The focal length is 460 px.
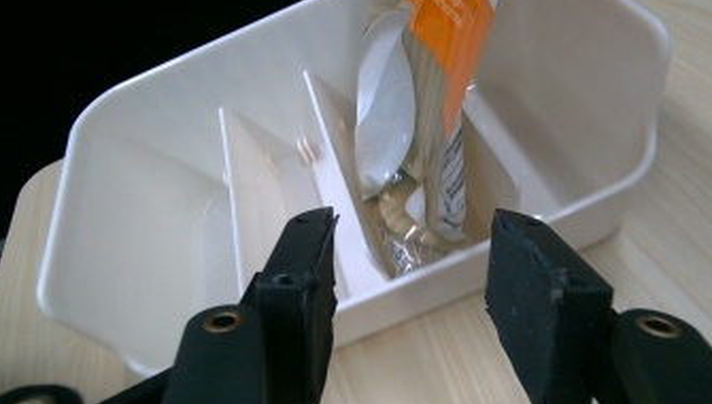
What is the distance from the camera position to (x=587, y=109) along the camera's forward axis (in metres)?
0.208

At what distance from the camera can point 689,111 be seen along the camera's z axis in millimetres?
231

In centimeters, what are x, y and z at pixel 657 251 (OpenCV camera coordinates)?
(13.0, 2.2, 19.5)

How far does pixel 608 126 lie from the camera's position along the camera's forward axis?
0.194 m

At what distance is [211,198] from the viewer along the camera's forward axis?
29.0cm

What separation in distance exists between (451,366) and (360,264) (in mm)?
68

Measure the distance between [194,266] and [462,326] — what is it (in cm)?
15.2

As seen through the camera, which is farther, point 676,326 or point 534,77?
point 534,77

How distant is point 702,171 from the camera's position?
8.27 inches

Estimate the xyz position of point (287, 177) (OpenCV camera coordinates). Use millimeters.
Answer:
(-41, -15, 285)

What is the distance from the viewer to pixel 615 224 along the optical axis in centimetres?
19.1

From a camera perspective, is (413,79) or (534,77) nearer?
(413,79)

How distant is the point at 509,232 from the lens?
0.091m

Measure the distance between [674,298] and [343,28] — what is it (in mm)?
195

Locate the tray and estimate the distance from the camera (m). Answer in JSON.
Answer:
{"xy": [598, 94], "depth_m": 0.194}

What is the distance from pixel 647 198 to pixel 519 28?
0.350 feet

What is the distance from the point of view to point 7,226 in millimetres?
1263

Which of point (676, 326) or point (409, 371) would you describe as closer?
point (676, 326)
